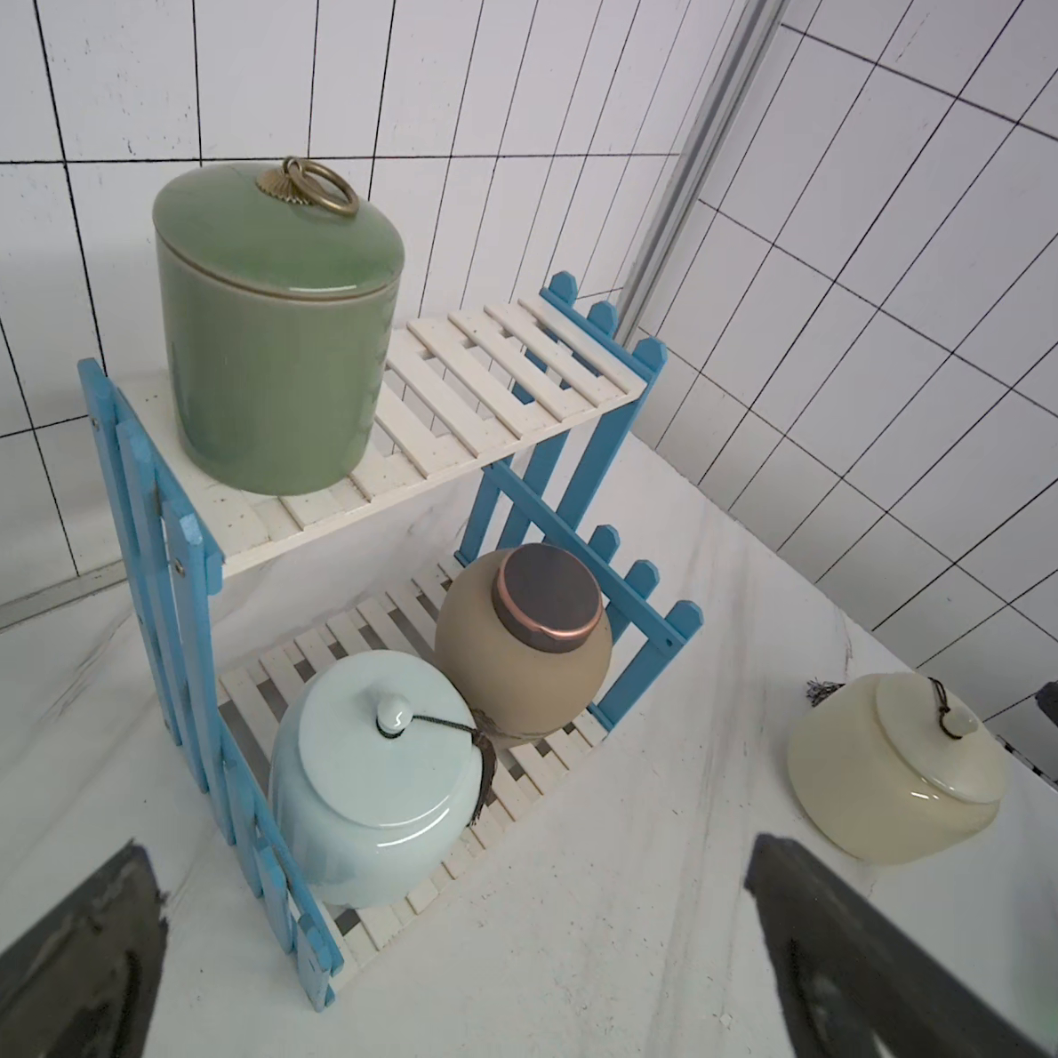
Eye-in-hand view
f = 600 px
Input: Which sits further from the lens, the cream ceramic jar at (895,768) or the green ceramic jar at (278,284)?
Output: the cream ceramic jar
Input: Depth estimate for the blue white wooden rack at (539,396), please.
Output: 325 millimetres
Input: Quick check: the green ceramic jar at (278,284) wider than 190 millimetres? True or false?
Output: false
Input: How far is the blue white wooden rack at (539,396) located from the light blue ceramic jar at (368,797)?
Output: 216 millimetres
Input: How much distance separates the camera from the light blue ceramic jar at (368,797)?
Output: 305 millimetres
